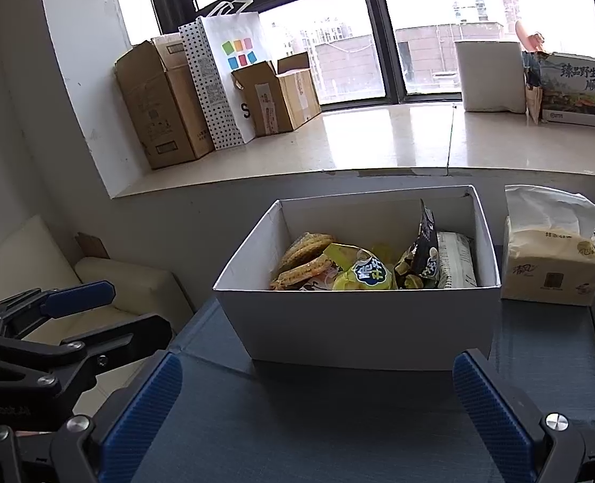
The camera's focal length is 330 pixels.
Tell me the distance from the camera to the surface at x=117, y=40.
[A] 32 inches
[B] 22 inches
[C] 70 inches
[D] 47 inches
A
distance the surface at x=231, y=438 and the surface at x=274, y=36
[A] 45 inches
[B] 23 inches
A
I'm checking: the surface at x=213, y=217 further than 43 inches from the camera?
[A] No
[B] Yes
A
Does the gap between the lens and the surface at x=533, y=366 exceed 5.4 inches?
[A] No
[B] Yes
B
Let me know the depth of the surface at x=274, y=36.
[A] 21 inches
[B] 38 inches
B
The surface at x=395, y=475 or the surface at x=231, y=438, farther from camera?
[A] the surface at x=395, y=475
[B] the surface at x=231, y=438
B
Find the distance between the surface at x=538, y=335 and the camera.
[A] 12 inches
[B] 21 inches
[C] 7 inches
A
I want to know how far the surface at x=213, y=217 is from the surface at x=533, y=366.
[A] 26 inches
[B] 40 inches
A
